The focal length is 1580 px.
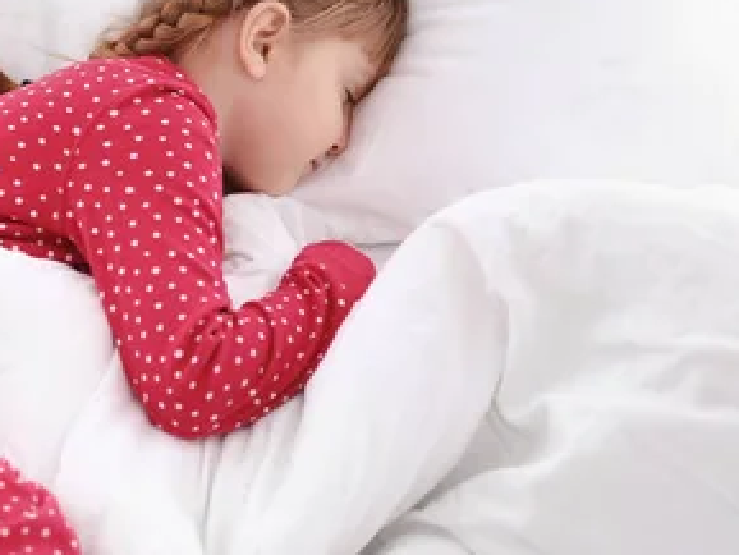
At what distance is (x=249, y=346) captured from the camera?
1004mm

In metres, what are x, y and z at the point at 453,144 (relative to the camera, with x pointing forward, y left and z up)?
(1.22, -0.07, 0.10)

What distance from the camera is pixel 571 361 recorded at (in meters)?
1.00

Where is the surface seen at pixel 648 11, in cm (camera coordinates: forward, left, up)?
(123, -22, 21)

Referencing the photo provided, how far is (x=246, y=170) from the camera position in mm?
1242

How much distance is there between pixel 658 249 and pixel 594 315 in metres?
0.06

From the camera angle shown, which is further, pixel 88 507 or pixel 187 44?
pixel 187 44

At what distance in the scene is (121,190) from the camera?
1079mm

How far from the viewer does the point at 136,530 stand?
911 mm

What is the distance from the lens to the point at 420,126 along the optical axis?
1237 millimetres

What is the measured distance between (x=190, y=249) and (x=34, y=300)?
4.3 inches

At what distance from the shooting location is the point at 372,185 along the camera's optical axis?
4.08ft

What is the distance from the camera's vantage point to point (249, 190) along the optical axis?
4.14 ft

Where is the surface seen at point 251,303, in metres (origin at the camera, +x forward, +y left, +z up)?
(1.06, 0.08, -0.02)

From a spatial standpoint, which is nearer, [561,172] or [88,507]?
[88,507]

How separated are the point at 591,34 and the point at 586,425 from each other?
1.31 feet

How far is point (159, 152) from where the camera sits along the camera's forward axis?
1094mm

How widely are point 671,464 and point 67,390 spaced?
1.23ft

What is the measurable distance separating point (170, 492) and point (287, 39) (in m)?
0.39
